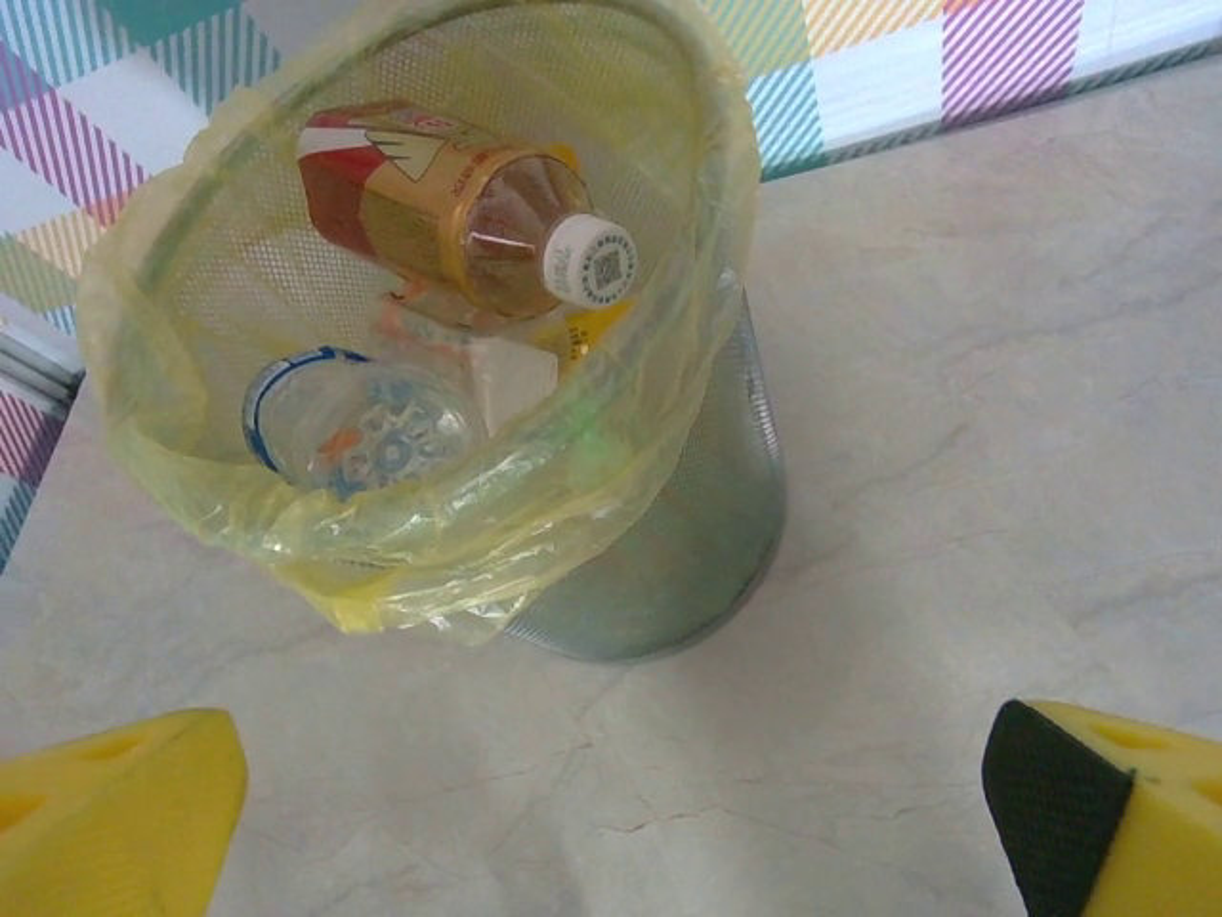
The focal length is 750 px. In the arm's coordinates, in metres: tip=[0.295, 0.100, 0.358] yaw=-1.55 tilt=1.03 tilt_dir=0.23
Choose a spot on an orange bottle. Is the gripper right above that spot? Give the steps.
Orange bottle: at (449, 191)
Spot straight below the gripper: (843, 860)
Error right in the picture ≈ -0.083 m
Error up in the picture ≈ 0.206 m
Picture right, in the arm's axes = (cos(yaw), sin(yaw)) = (cos(-1.55), sin(-1.55)) = (0.021, -1.000)
Picture up, in the arm's axes = (-sin(yaw), cos(yaw)) = (1.000, 0.021)
Move = error right * picture right + error up * picture up = -0.083 * (0.021, -1.000) + 0.206 * (1.000, 0.021) = (0.204, 0.087) m
Target = tip + move = (0.295, 0.100) + (0.204, 0.087) = (0.499, 0.187) m
Length of the move = sqrt(0.204^2 + 0.087^2) = 0.222 m
Lined up (within 0.02 m)? 0.222 >= 0.02, so no
